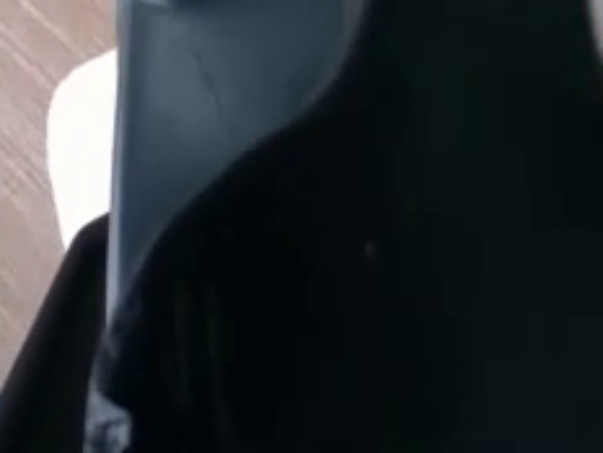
Q1. What depth does the camera see the spot at x=14, y=229 at?
A1. 14 inches

Q2. What distance separates the spot at x=6, y=60 from the camera?
A2. 15 inches

Q3. From the spot at x=6, y=60, how far is the spot at x=99, y=37?
A3. 2 inches

Q4. Need depth of the spot at x=3, y=135 from the camera.
A4. 14 inches

Q5. What's the depth of the spot at x=16, y=138 in this frame?
A5. 14 inches

Q6. please estimate depth for the spot at x=6, y=293
A6. 13 inches

